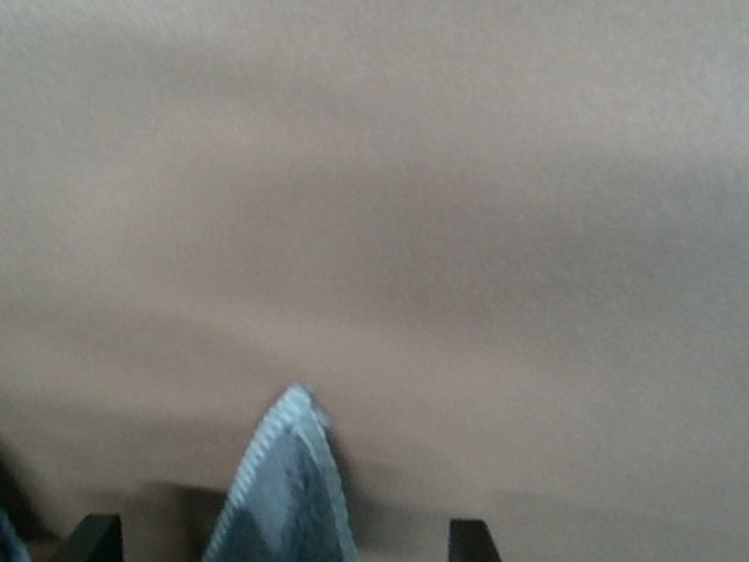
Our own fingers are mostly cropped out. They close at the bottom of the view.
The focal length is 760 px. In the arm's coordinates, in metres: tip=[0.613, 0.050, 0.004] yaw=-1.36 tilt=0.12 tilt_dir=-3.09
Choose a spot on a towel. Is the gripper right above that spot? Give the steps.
Towel: pixel (291, 537)
Where the gripper would land: (290, 549)
Gap right in the picture: about 0.000 m
Gap up in the picture: about 0.006 m
Picture right, in the arm's axes = (cos(yaw), sin(yaw)) = (cos(-1.36), sin(-1.36)) = (0.209, -0.978)
Picture up, in the arm's axes = (-sin(yaw), cos(yaw)) = (0.978, 0.209)
Move = gap right * picture right + gap up * picture up = 0.000 * (0.209, -0.978) + 0.006 * (0.978, 0.209) = (0.006, 0.001) m
Goal = tip + move = (0.613, 0.050) + (0.006, 0.001) = (0.619, 0.051) m
Length of the move = sqrt(0.006^2 + 0.001^2) = 0.006 m
Lined up (within 0.02 m)? 0.006 < 0.02, so yes
